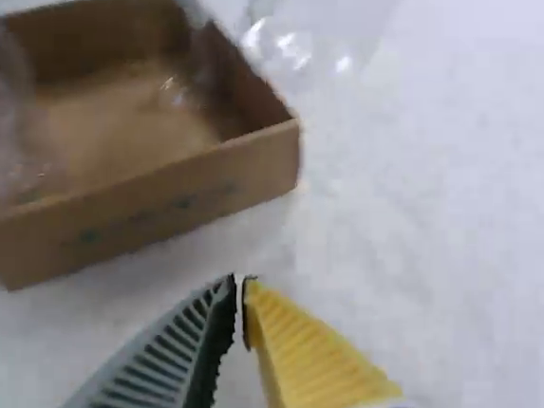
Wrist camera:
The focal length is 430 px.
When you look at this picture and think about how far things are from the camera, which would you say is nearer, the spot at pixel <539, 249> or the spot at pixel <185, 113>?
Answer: The spot at pixel <539, 249>
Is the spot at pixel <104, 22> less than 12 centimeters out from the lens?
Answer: Nope
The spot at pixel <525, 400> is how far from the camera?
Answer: 19.0 centimeters
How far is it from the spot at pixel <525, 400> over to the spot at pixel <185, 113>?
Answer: 23.7 centimeters
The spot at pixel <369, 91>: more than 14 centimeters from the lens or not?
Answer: Yep
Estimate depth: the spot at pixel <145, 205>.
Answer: 19.3 centimeters
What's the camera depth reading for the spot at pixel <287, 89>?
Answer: 30.0 centimeters
